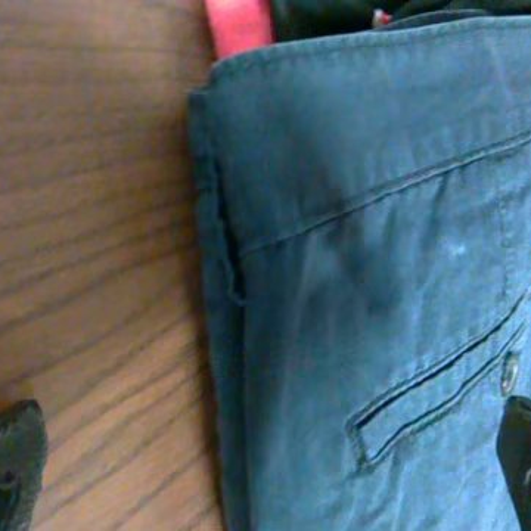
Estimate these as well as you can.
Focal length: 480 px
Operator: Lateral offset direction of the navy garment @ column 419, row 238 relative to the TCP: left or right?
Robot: My answer: right.
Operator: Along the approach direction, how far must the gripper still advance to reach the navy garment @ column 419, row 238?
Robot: About 4.9 centimeters along the axis.
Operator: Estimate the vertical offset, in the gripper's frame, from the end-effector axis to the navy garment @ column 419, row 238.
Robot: Move 2.4 centimeters up.
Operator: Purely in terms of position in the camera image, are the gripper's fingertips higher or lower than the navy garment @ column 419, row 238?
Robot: In the camera image, the gripper's fingertips appear lower than the navy garment @ column 419, row 238.
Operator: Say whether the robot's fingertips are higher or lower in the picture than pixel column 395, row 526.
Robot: The robot's fingertips are higher in the picture.
